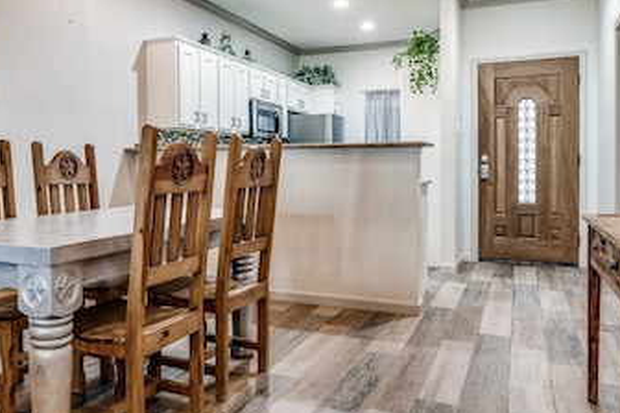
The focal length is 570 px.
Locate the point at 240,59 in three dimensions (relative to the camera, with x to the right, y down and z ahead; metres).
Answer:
(-0.69, -1.44, 5.49)

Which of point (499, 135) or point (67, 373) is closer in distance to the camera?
point (67, 373)

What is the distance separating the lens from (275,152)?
247 centimetres

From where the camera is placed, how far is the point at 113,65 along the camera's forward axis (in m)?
4.12

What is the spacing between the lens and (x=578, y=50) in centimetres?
533

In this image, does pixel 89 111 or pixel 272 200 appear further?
pixel 89 111

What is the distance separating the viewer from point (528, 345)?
3156mm

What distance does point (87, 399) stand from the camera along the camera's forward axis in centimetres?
228

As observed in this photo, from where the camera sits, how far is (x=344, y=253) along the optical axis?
3.86m

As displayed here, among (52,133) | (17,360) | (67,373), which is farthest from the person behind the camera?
(52,133)

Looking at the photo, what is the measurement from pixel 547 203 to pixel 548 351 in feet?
9.29

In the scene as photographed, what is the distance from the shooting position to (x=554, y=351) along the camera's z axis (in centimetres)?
307

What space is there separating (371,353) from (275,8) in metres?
3.89

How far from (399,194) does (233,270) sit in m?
1.33

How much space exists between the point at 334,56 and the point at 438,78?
2649 millimetres

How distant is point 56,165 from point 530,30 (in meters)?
4.50

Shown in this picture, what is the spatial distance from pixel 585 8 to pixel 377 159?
9.69ft

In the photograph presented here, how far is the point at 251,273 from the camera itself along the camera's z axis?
2.86 m

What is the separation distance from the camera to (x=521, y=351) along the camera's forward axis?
3.06m

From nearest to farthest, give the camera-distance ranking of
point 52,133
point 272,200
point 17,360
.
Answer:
point 17,360 → point 272,200 → point 52,133

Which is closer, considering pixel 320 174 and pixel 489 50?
pixel 320 174

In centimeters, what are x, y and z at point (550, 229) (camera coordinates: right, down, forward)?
(220, 19, 562)

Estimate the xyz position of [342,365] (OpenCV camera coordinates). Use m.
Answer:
(0.14, 0.74, 2.76)
